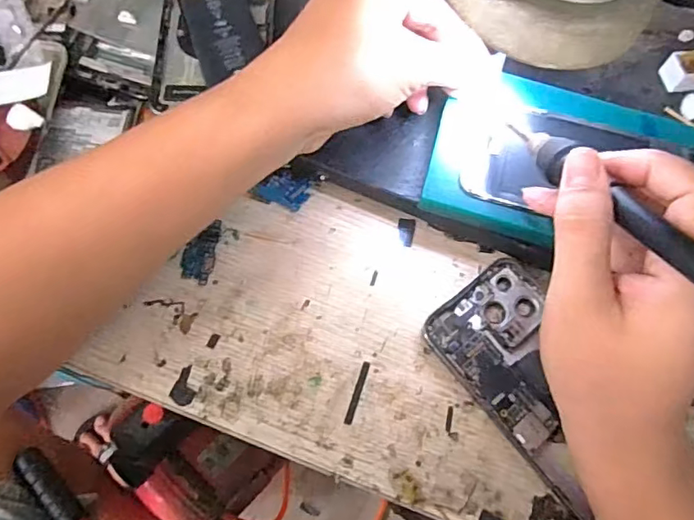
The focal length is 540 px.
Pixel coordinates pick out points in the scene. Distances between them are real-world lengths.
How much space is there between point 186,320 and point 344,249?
0.104m

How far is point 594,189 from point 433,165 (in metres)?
0.113

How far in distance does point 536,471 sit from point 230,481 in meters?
0.543

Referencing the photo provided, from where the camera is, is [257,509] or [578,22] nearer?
[578,22]

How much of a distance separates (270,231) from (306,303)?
53mm

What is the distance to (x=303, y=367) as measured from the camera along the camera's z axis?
0.319 meters

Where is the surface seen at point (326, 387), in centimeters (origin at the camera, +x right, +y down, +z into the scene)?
(-1.2, 7.3, 31.5)

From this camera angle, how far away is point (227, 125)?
0.253 m

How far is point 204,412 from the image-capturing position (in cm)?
30.8

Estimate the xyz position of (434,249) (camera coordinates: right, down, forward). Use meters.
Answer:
(0.057, -0.007, 0.350)

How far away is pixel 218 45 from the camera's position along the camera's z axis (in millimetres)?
352

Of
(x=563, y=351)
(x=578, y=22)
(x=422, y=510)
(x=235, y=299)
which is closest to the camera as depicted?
(x=578, y=22)

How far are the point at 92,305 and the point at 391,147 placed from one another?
197 mm

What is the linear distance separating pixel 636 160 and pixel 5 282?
0.285 m

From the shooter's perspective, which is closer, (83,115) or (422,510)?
(422,510)

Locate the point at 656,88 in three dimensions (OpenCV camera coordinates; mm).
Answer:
(219, -121, 375)

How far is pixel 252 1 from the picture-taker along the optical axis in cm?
37.1

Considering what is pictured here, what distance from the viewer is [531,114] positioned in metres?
0.339

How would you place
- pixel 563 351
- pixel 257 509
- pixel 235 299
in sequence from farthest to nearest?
1. pixel 257 509
2. pixel 235 299
3. pixel 563 351

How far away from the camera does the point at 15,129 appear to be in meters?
0.324

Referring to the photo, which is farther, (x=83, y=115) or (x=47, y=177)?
(x=83, y=115)

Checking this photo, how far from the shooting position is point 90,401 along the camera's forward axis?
3.268 feet

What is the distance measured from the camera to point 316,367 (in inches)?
12.55
